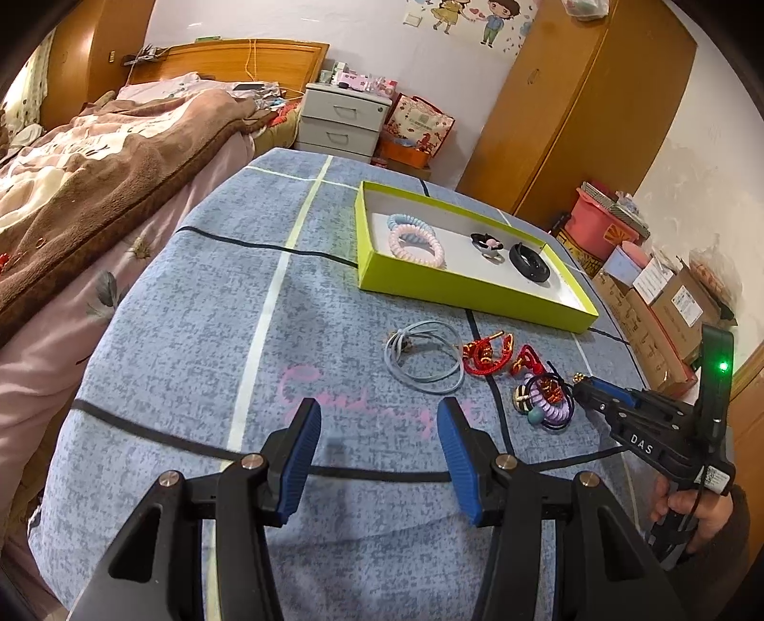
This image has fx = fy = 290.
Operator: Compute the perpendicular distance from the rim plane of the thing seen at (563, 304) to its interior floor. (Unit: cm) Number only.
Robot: 3.0
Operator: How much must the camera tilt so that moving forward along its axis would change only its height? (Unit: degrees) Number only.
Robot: 49
